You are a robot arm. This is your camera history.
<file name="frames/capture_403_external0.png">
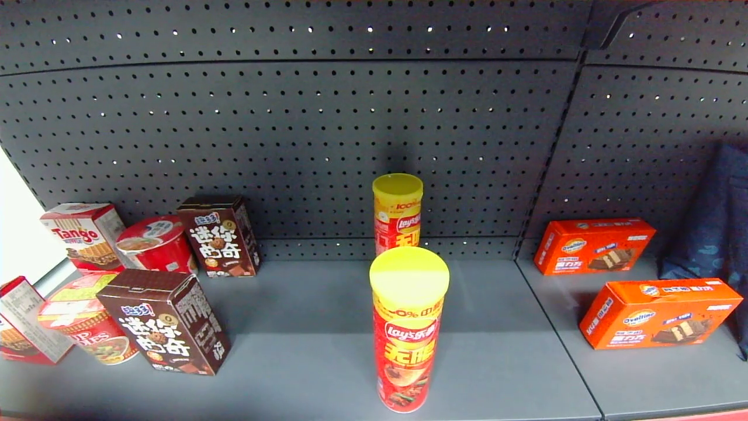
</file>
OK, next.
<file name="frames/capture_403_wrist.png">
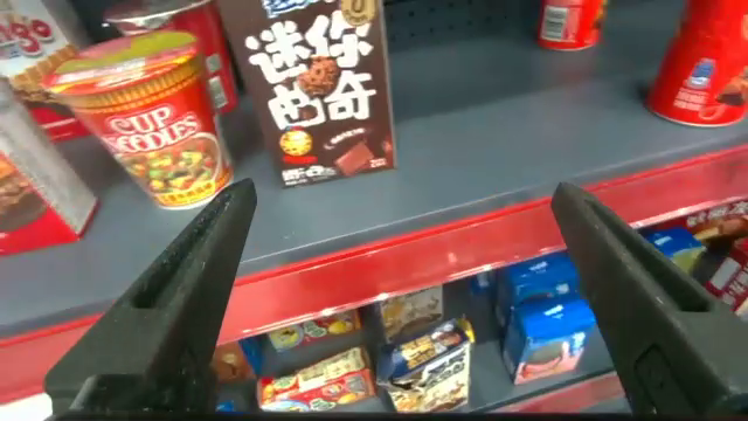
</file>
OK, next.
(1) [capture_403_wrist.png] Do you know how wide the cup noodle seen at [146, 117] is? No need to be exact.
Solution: 8 cm
